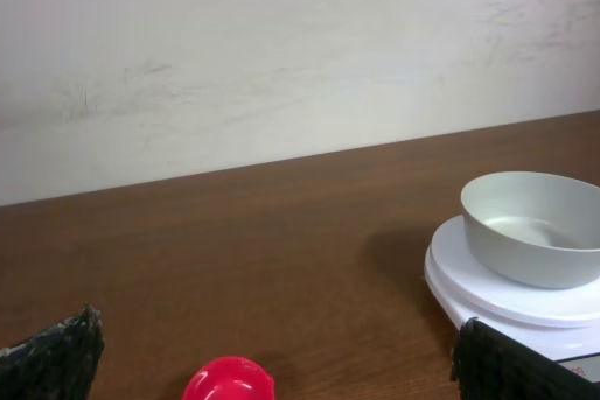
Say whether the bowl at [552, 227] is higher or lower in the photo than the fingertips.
In the photo, the bowl at [552, 227] appears higher than the fingertips.
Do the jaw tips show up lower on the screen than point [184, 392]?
No.
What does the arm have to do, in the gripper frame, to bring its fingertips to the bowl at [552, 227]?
The TCP reaches the bowl at [552, 227] after a tool-frame translation of 0.238 m to the right, 0.094 m down and 0.219 m forward.
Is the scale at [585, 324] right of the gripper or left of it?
The scale? right.
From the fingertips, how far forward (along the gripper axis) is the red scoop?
Around 0.105 m forward.
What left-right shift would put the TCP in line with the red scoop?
Probably 0.036 m to the left.
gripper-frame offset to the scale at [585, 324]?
It's 0.213 m to the right, 0.121 m down and 0.130 m forward.
